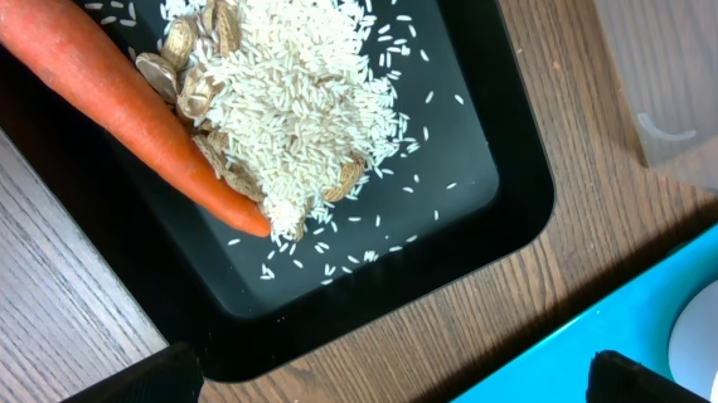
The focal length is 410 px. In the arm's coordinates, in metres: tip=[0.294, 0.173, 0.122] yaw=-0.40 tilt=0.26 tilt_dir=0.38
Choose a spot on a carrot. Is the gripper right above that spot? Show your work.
Carrot: pixel (43, 27)
Where the gripper would land: (350, 220)
Gap right in the image ≈ -0.110 m
Gap up in the image ≈ 0.085 m
Image right, in the arm's axes = (cos(yaw), sin(yaw)) = (cos(-0.40), sin(-0.40)) = (0.921, -0.389)
Image up, in the arm's axes = (-sin(yaw), cos(yaw)) = (0.389, 0.921)
Move = gap right * image right + gap up * image up = -0.110 * (0.921, -0.389) + 0.085 * (0.389, 0.921) = (-0.068, 0.121) m
Target = tip + move = (0.294, 0.173) + (-0.068, 0.121) = (0.226, 0.294) m
Distance to move = sqrt((-0.068)^2 + 0.121^2) = 0.139 m
Lined up (within 0.02 m)? 0.139 >= 0.02, so no
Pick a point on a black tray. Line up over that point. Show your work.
Black tray: pixel (252, 321)
Where the gripper would land: (350, 220)
Gap right in the image ≈ -0.054 m
Gap up in the image ≈ -0.054 m
Image right, in the arm's axes = (cos(yaw), sin(yaw)) = (cos(-0.40), sin(-0.40)) = (0.921, -0.389)
Image up, in the arm's axes = (-sin(yaw), cos(yaw)) = (0.389, 0.921)
Move = gap right * image right + gap up * image up = -0.054 * (0.921, -0.389) + (-0.054) * (0.389, 0.921) = (-0.071, -0.029) m
Target = tip + move = (0.294, 0.173) + (-0.071, -0.029) = (0.223, 0.144) m
Distance to move = sqrt((-0.071)^2 + (-0.029)^2) = 0.077 m
Lined up to begin with (within 0.02 m)? 0.077 >= 0.02, so no
